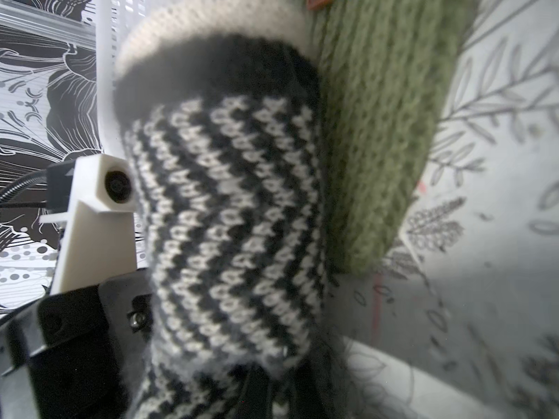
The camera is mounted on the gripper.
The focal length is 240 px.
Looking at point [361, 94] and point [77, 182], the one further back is point [77, 182].
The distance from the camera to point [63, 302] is 10.7 centimetres.
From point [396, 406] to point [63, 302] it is 13.9 centimetres.
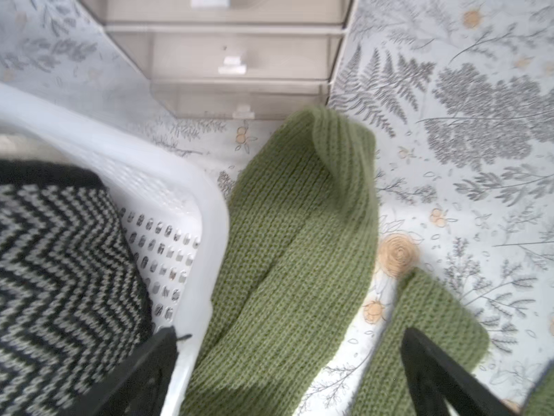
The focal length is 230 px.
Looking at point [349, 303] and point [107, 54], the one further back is point [107, 54].
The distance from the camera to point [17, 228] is 14.1 centimetres.
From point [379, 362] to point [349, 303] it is 5.2 centimetres.
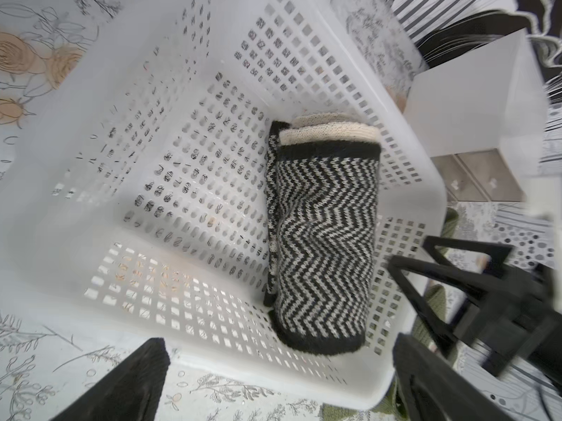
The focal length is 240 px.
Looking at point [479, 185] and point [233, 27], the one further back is point [479, 185].
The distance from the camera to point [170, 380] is 24.4 centimetres.
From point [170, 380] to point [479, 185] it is 47.2 centimetres.
